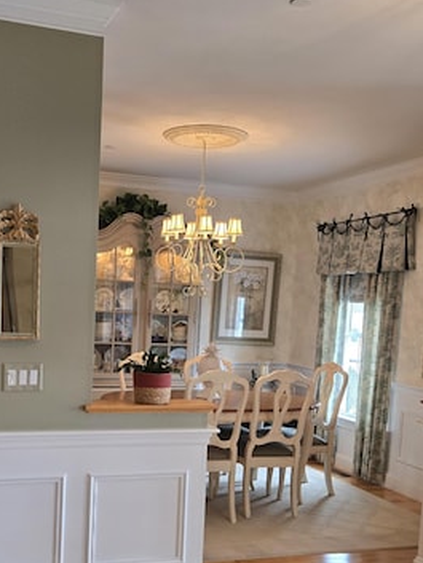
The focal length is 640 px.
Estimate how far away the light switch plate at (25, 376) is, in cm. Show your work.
Edge pixels: (2, 377), (43, 377)
Physical span: about 18.2 cm
Apparent span = 43 - 2 = 41 px
Distance from the camera = focal length * physical span / apparent span = 640 * 18.2 / 41 = 284.1 cm
